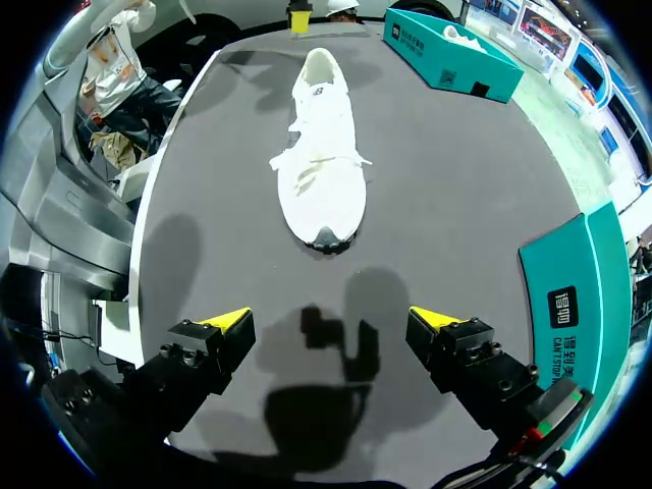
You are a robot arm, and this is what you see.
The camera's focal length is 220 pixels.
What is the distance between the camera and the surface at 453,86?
0.367 m

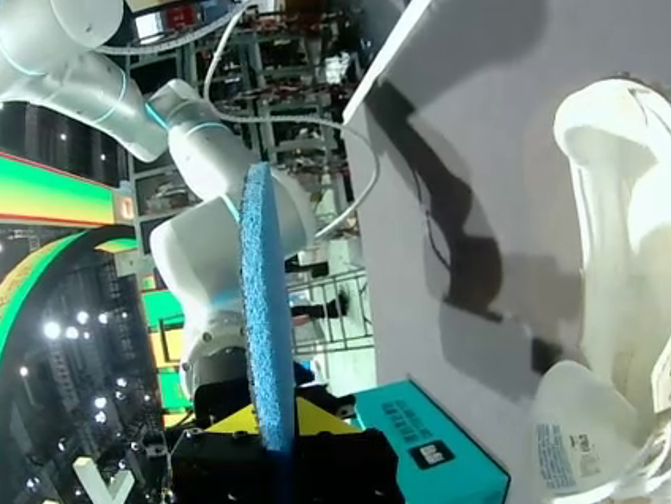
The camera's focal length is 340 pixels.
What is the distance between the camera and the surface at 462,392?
0.448 m

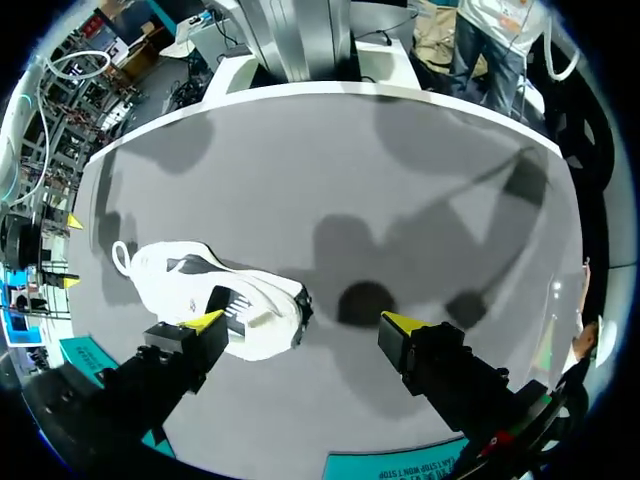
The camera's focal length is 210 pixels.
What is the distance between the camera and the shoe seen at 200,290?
0.187 m

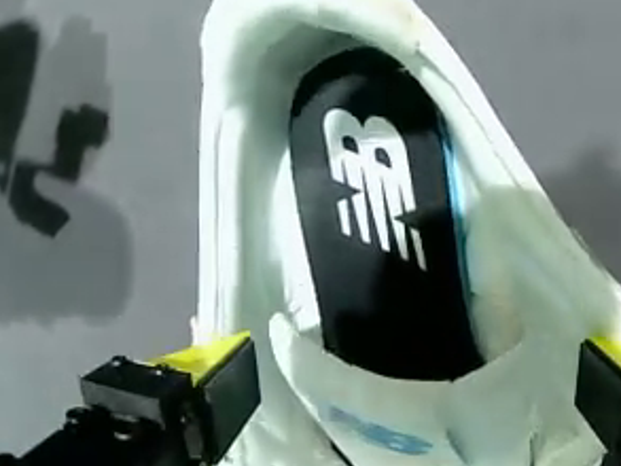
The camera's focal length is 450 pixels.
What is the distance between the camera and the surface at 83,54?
0.257 m

